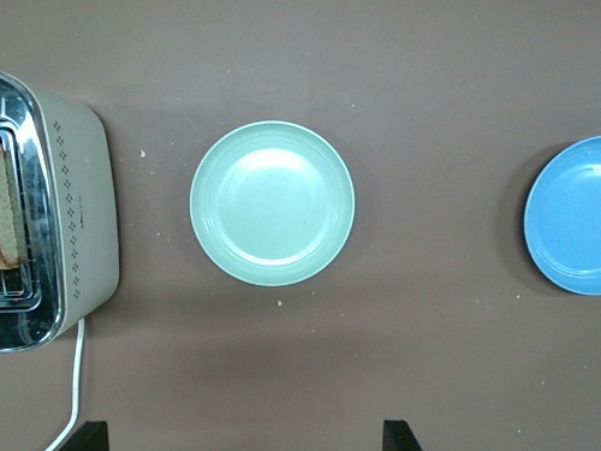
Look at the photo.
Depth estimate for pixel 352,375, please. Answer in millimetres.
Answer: 618 mm
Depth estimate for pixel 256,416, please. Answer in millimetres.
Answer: 614 mm
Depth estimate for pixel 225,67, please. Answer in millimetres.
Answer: 570 mm
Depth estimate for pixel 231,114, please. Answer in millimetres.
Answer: 575 mm
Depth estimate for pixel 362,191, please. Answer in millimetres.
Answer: 595 mm
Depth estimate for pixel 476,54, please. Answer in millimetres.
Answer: 588 mm
